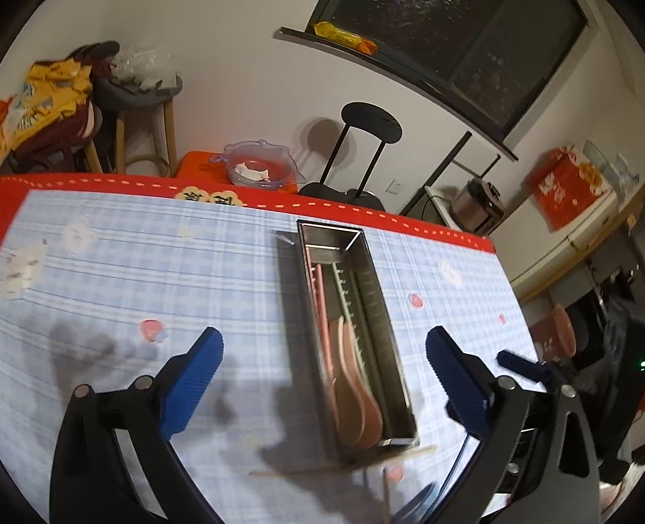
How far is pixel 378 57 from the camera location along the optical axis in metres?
0.779

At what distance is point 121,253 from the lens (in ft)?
0.764

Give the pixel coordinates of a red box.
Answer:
(569, 185)

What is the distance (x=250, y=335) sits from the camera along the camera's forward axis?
0.253 meters

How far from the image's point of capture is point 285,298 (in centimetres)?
29.5

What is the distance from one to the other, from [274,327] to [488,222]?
130.0cm

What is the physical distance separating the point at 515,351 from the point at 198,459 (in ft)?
1.935

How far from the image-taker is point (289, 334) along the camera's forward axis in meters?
0.271

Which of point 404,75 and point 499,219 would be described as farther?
point 499,219

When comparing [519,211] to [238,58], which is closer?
[238,58]

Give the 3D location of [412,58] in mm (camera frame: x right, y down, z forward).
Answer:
(412, -937, 839)

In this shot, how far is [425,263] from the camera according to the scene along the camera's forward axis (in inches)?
17.16

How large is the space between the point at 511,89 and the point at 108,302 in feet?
6.296

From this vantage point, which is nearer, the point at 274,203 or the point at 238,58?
the point at 274,203

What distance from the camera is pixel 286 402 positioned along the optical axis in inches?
8.92

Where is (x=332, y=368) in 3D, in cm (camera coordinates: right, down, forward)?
(1.0, 11.3, 25.4)

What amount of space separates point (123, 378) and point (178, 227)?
19.4 centimetres

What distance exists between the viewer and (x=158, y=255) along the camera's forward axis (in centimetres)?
25.5
